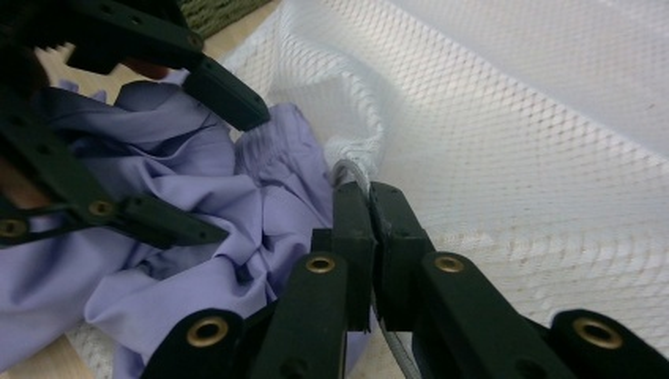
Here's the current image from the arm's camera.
Q1. When you look at this picture and think about how far things are from the camera, which would you say is nearer, the garment @ (172, 190) or the surface at (575, 82)?
A1. the garment @ (172, 190)

Q2. Where along the depth axis is the surface at (152, 161), counting from the camera? (Unit: cm)
A2. about 14.4 cm

Q3. What's the depth to the surface at (138, 21)? (Unit: cm)
A3. about 13.4 cm

Q4. How much more distant than the surface at (141, 177) is the surface at (654, 142)? (Unit: cm)
A4. about 8.1 cm

Q5. Which object lies further away from the lens, the surface at (232, 165) or the surface at (583, 22)?
A5. the surface at (583, 22)

Q6. How far is the garment @ (172, 190) located from the surface at (138, 21)? (Unit: cm)
A6. about 6.8 cm

